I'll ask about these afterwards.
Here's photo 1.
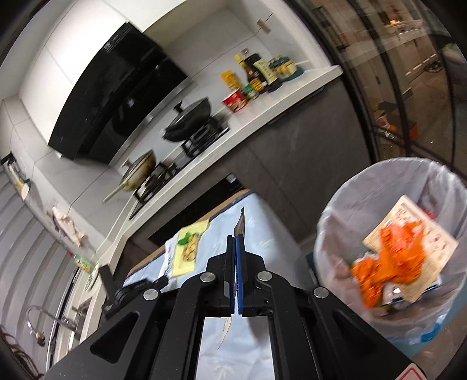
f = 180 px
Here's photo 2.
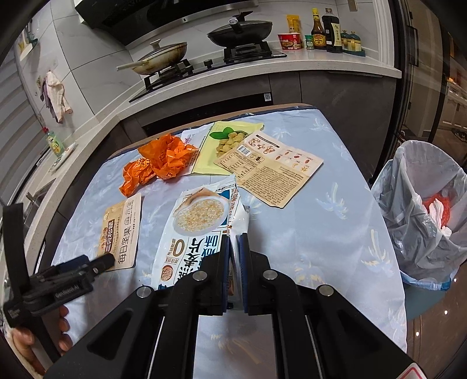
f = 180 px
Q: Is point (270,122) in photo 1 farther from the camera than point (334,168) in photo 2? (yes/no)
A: Yes.
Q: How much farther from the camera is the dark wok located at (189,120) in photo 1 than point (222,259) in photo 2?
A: 27.0 in.
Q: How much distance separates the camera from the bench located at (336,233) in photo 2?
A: 6.9 in.
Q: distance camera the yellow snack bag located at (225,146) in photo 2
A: 12.3 in.
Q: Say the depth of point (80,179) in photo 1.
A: 34.2 in.
